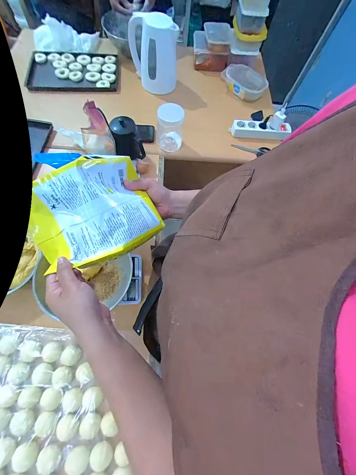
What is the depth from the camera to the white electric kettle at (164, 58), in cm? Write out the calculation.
Edge pixels: (154, 12), (154, 94)
Actual span parallel to the image plane ≈ 32.7 cm
Span in the image = 94 - 12 = 82 px
Focal length ≈ 200 px
Depth = focal length · actual span / span in the image = 200 · 32.7 / 82 = 79.8 cm
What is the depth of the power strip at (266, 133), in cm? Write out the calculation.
Edge pixels: (229, 128), (291, 133)
Actual span parallel to the image plane ≈ 24.6 cm
Span in the image = √((291 - 229)² + (133 - 128)²) = 62 px
Depth = focal length · actual span / span in the image = 200 · 24.6 / 62 = 79.4 cm
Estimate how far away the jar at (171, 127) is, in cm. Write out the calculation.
Edge pixels: (170, 102), (170, 153)
Actual span parallel to the image plane ≈ 17.7 cm
Span in the image = 153 - 102 = 51 px
Depth = focal length · actual span / span in the image = 200 · 17.7 / 51 = 69.4 cm
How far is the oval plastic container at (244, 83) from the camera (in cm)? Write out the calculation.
Edge pixels: (224, 69), (262, 95)
Actual span parallel to the image plane ≈ 20.6 cm
Span in the image = √((262 - 224)² + (95 - 69)²) = 46 px
Depth = focal length · actual span / span in the image = 200 · 20.6 / 46 = 89.6 cm
